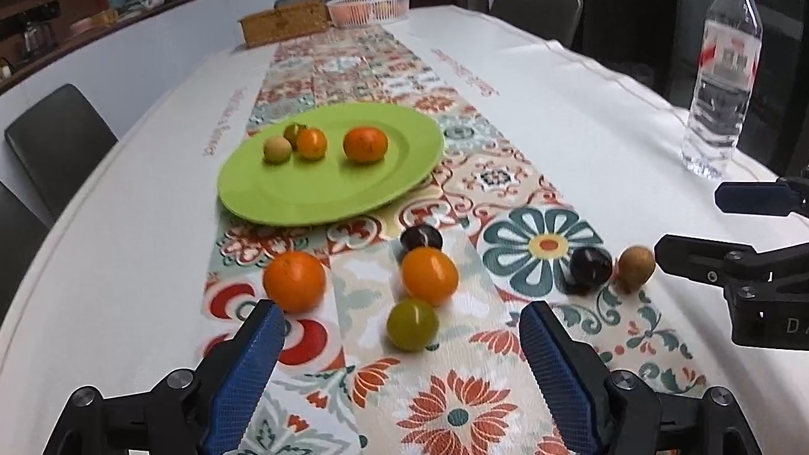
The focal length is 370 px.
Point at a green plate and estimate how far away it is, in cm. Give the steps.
Position in the image: (333, 187)
Opposite edges: (218, 191), (441, 135)
Size in pixels = √((441 - 218)² + (191 - 135)²) = 230 px
Actual size ≈ 21.0 cm
Distance = focal length × actual size / size in pixels = 370 × 21.0 / 230 = 33.8 cm
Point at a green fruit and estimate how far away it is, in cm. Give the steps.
Position in the image: (411, 324)
Opposite edges: (388, 317), (436, 333)
Size in pixels = √((436 - 388)² + (333 - 317)²) = 51 px
Actual size ≈ 2.7 cm
Distance = focal length × actual size / size in pixels = 370 × 2.7 / 51 = 19.6 cm
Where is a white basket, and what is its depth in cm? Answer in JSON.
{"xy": [391, 5], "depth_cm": 95.3}
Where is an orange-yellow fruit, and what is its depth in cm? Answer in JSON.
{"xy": [293, 281], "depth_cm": 20.5}
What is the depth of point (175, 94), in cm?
70.1
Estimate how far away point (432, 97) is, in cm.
46.8
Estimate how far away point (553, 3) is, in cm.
68.5
